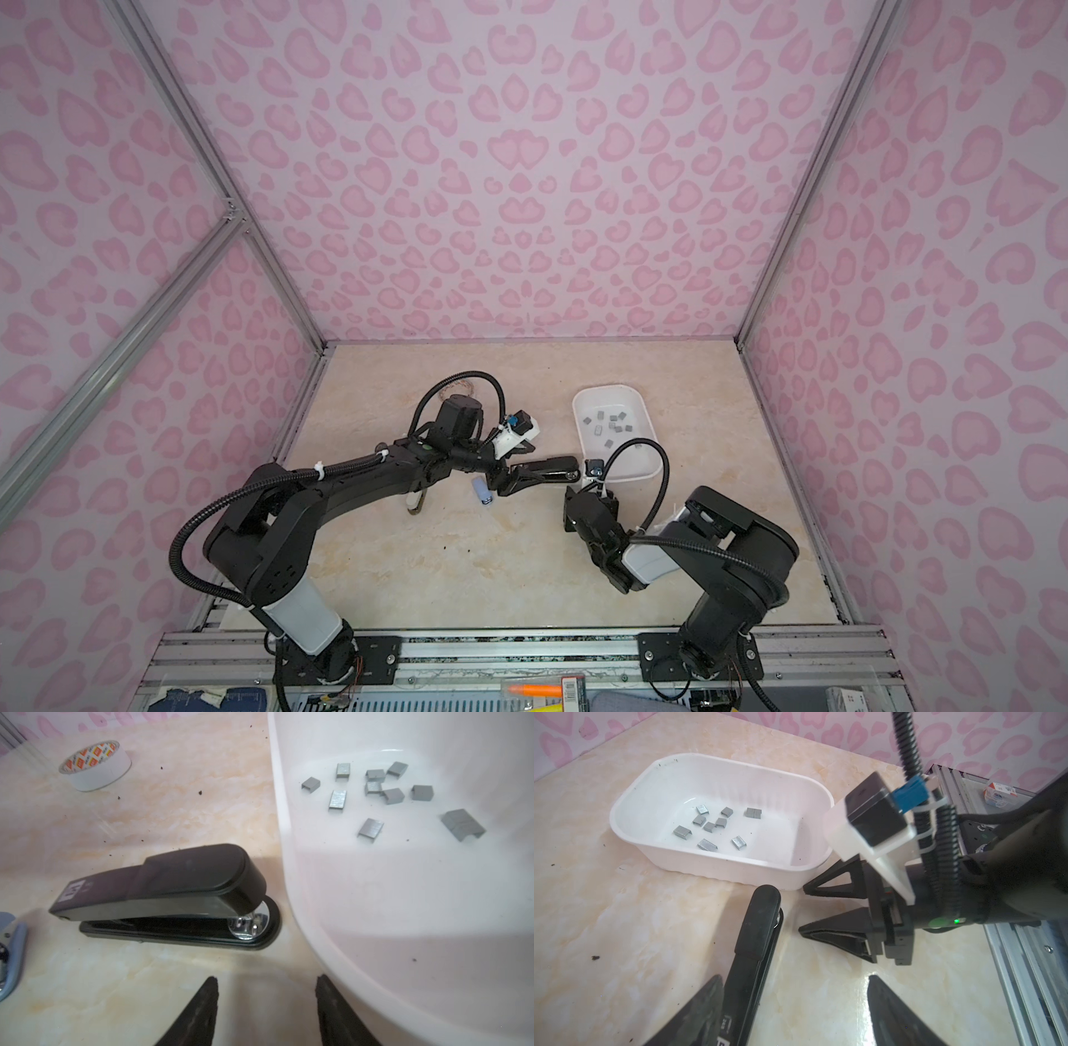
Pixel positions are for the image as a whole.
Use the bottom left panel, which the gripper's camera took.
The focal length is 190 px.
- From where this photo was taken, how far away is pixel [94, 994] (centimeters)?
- Estimated at 12.2cm.
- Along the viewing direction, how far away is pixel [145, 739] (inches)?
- Approximately 13.7in.
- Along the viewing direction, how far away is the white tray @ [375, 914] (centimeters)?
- It's roughly 12.0cm from the lens.
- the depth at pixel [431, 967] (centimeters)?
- Somewhere near 10.1cm.
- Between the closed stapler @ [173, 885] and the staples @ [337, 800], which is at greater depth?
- The staples is the more distant one.
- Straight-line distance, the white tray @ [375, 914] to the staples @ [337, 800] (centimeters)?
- About 10.4cm, straight-line.
